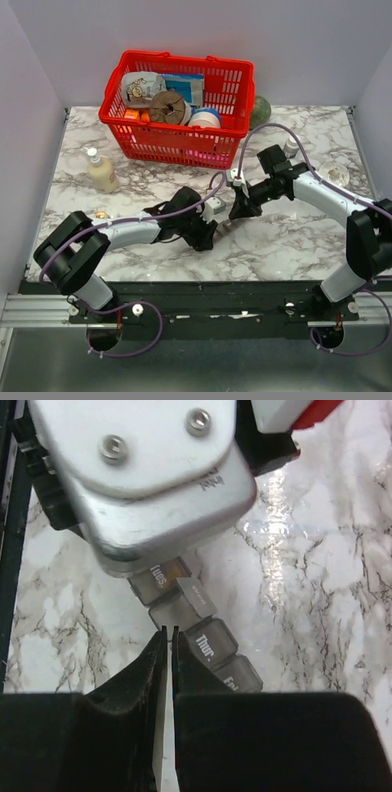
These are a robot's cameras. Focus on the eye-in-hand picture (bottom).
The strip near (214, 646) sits 7 centimetres from the gripper's fingertips.
